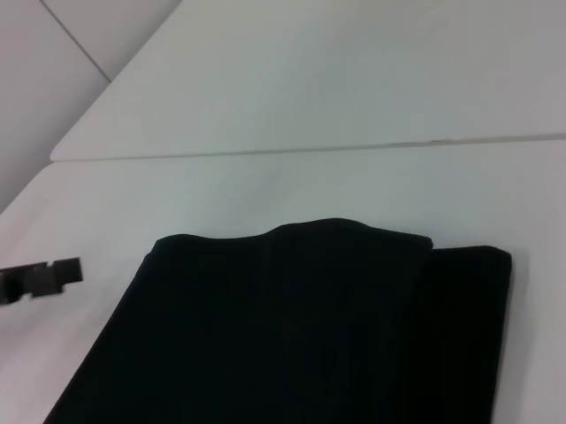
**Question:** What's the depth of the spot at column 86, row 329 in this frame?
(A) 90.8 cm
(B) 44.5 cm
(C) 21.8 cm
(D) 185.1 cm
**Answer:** (B)

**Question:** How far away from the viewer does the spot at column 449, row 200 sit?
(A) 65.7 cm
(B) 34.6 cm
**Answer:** (B)

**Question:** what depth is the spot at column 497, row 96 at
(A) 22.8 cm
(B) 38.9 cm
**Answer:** (B)

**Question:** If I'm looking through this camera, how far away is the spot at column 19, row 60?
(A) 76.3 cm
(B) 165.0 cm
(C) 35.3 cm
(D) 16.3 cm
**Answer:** (A)

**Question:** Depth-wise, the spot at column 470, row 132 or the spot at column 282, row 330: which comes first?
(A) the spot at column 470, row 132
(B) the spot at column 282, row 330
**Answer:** (B)

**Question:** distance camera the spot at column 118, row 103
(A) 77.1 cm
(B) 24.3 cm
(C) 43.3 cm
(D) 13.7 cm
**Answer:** (A)

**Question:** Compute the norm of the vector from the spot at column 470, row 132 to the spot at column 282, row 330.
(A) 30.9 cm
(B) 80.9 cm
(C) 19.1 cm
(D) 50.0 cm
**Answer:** (C)

